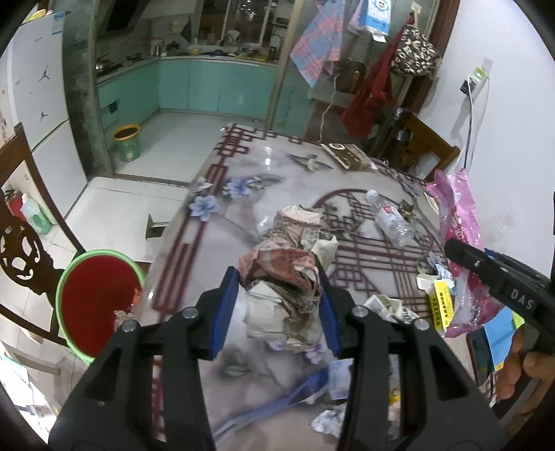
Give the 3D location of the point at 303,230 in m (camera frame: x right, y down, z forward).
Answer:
(0.017, 0.008, 0.131)

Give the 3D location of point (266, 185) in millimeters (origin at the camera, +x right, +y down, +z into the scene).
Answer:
(-22, -72, 477)

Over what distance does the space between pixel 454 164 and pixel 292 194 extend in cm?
74.7

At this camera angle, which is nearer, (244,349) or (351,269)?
(244,349)

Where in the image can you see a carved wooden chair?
(21, 243)

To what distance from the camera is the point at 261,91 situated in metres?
2.161

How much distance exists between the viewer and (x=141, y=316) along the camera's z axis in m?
0.234

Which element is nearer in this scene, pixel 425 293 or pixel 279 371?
pixel 279 371

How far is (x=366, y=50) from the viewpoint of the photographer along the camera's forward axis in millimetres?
736

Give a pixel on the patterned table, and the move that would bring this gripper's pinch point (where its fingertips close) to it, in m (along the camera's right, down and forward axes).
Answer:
(215,243), offset (-0.102, 0.008, 0.217)

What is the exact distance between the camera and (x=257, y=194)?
45.2 cm

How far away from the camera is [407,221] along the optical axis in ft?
1.695

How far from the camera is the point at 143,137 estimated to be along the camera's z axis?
1805mm

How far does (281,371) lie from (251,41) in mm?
3145

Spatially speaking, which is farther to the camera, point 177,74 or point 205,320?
point 177,74

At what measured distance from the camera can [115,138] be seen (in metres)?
1.314

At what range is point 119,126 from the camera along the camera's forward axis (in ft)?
5.020

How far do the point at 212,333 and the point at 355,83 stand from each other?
3.688 ft

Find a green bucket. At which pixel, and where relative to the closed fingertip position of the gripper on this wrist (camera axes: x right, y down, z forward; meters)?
(127, 142), offset (-1.244, -0.662, 1.261)

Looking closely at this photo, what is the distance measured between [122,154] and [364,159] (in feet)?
6.129
